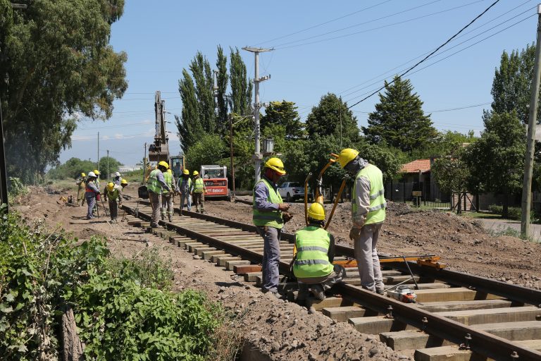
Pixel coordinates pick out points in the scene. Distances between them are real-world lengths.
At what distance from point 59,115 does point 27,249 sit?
3575cm

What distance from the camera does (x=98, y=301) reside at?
6.34 m

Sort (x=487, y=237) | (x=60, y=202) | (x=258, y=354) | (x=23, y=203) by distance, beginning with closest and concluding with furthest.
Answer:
(x=258, y=354), (x=487, y=237), (x=23, y=203), (x=60, y=202)

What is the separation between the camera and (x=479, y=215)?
118 ft

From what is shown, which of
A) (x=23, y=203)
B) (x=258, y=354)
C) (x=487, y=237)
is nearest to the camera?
(x=258, y=354)

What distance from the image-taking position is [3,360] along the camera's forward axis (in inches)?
236

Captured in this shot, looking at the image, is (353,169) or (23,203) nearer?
(353,169)

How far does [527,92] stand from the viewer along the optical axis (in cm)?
7319

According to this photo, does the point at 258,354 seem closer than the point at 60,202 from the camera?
Yes

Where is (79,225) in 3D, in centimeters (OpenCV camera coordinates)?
(-622, 148, 1880)

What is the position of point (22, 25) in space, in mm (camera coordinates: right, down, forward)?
(-14518, -9040, 33781)

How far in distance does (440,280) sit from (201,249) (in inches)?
235

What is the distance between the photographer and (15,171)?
149ft

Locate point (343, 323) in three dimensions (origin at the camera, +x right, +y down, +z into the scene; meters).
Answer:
(0.78, 1.53, 6.20)

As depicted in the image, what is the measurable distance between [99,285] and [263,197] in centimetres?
256

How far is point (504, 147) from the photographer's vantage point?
109ft

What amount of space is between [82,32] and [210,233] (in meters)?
25.2

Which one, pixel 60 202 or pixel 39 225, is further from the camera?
pixel 60 202

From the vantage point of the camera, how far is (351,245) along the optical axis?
13602mm

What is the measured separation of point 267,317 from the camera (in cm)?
655

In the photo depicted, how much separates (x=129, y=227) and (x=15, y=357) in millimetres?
12645

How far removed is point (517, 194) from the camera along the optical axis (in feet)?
125

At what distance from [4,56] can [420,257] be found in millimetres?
32629
